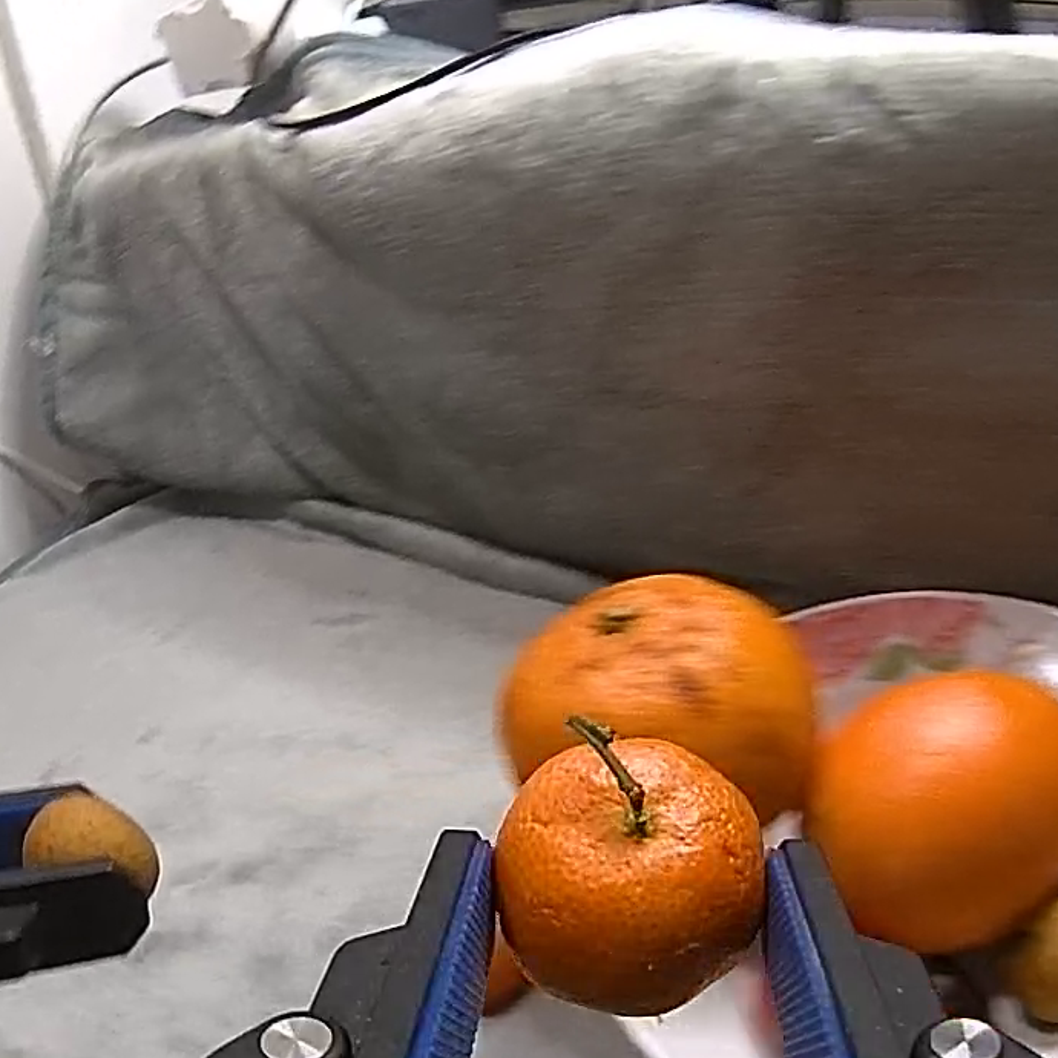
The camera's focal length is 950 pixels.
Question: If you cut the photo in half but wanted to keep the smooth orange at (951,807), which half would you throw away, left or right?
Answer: left

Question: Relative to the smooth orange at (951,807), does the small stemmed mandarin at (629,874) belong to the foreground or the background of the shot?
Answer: the foreground

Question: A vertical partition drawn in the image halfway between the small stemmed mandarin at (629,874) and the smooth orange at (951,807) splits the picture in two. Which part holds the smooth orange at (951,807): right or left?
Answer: right

